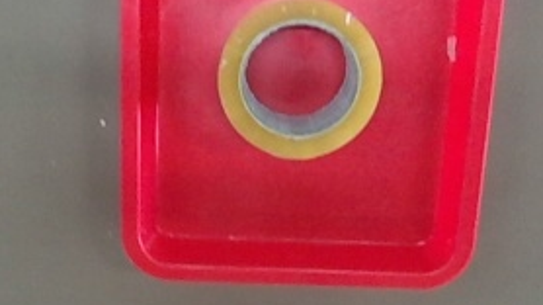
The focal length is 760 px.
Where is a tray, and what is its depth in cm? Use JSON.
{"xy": [161, 229], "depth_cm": 59.4}
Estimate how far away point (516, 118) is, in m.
0.572
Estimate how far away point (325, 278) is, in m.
0.572
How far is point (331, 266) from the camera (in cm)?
57.4
